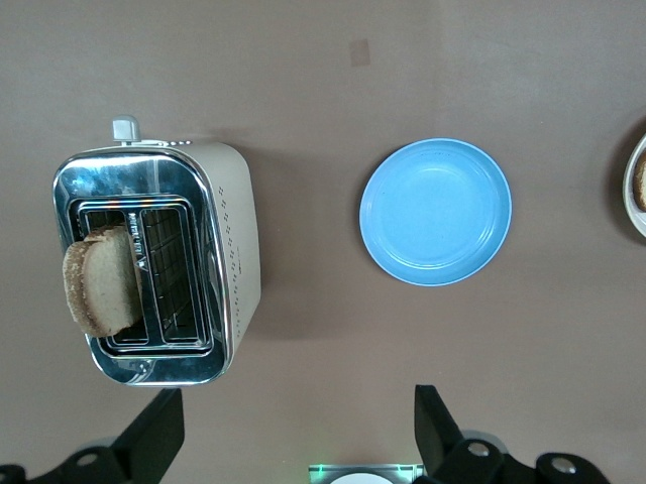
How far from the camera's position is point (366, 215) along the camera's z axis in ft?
1.714

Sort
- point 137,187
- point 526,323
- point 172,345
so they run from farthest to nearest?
point 526,323 → point 172,345 → point 137,187

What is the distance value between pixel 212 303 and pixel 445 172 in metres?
0.335

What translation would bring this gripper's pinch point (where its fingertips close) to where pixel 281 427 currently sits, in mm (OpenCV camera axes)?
(-65, 239, 483)

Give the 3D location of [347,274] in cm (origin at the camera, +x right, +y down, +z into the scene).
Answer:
(3.1, 4.1, 56.6)

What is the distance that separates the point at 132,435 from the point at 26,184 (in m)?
0.569

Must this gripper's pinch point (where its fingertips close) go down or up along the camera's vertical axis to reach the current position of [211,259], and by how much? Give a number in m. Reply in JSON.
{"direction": "up", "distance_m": 0.049}

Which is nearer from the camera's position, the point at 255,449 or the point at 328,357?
the point at 328,357

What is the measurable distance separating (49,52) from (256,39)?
262mm

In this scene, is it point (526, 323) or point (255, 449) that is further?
point (255, 449)

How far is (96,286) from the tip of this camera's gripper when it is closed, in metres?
0.268

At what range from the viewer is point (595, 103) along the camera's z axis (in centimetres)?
49.3

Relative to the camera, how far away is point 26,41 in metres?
0.485

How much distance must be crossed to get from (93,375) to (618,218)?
821 millimetres

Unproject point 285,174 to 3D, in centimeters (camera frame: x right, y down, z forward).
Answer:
(-5.5, -9.6, 52.6)

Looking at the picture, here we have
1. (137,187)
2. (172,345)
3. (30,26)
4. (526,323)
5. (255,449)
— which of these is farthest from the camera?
(255,449)

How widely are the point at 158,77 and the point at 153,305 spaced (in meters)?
0.297

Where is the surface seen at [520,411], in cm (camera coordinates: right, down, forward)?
(31.4, 26.8, 62.7)

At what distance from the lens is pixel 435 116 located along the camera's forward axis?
501 mm

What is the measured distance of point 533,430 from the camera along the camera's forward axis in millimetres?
637

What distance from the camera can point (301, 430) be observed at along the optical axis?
648 millimetres

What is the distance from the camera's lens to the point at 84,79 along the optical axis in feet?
1.629

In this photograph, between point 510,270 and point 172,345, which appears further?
point 510,270

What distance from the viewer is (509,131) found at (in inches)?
19.88

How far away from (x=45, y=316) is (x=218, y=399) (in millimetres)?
295

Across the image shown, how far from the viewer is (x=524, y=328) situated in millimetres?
584

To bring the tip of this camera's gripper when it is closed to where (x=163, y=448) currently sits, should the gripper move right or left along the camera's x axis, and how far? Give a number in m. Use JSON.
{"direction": "left", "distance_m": 0.045}
